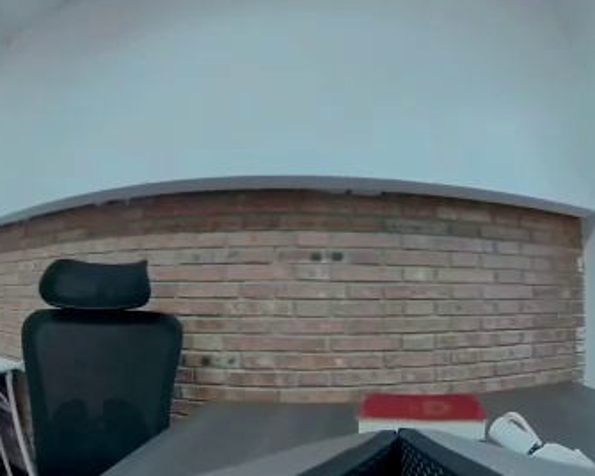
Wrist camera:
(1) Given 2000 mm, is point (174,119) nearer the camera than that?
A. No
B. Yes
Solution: B. Yes
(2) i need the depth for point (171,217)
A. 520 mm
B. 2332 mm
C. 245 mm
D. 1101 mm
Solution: D. 1101 mm
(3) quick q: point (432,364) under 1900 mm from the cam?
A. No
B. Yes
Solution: B. Yes
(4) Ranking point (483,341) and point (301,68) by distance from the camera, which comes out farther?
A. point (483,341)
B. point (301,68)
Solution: B. point (301,68)
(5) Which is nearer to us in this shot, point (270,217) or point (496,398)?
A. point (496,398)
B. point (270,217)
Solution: A. point (496,398)
